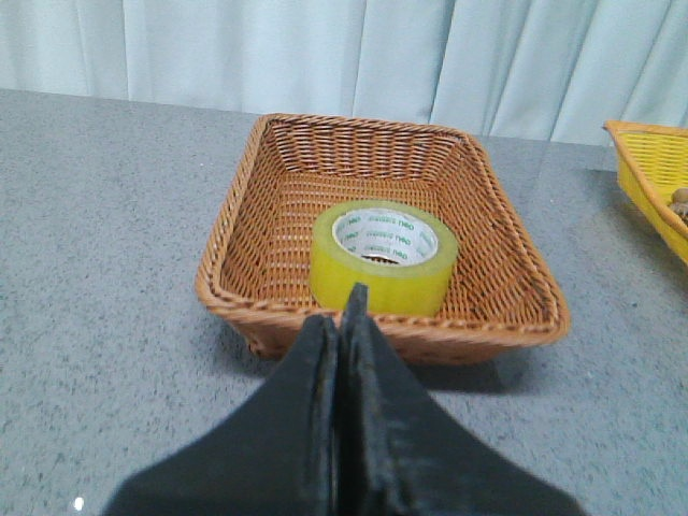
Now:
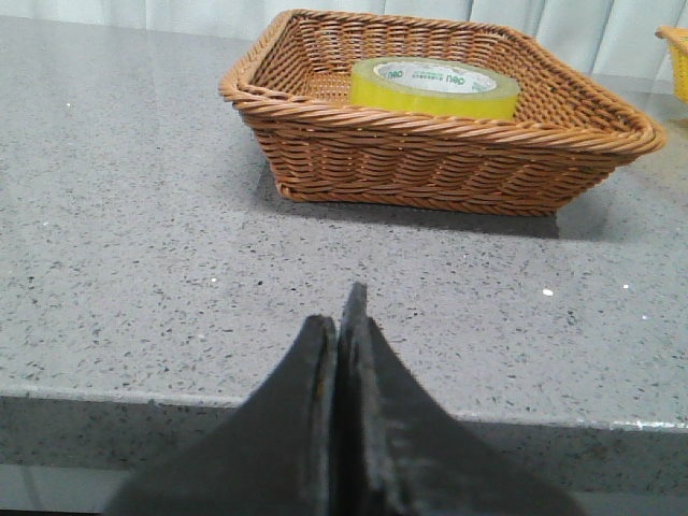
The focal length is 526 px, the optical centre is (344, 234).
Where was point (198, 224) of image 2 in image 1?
[177, 395]
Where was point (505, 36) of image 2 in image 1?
[461, 141]
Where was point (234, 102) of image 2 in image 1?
[208, 307]
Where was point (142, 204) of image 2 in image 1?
[129, 373]
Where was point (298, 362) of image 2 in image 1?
on the gripper
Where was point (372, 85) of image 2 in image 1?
[329, 258]
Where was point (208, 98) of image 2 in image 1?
[187, 210]
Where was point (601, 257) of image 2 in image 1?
[516, 416]
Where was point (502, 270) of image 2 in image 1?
hidden
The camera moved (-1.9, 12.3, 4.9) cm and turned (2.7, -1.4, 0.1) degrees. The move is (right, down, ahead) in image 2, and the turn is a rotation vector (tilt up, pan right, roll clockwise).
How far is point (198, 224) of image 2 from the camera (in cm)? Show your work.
Match in image 1: (177, 395)
Lens distortion: small
Corrected for the turn = (177, 395) rotated by (-2.7, 1.4, -0.1) degrees = (189, 421)
Shift in y = 421 - 224 = 197 px
Pixels from centre = 421 - 234 = 187 px
Depth = (focal length · move down - pixels from centre · move ahead) / shift = (526 · 12.3 - 187 · 4.9) / 197 = (6469.8 - 916.3) / 197 = 5553.5 / 197 = 28.2 cm
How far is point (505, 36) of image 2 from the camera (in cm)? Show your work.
Match in image 1: (461, 141)
Lens distortion: small
Corrected for the turn = (461, 141) rotated by (-2.7, 1.4, -0.1) degrees = (474, 166)
Shift in y = 166 - 36 = 130 px
Pixels from centre = 166 - 234 = -68 px
Depth = (focal length · move down - pixels from centre · move ahead) / shift = (526 · 12.3 - (-68) · 4.9) / 130 = (6469.8 - (-333.2)) / 130 = 6803 / 130 = 52.3 cm
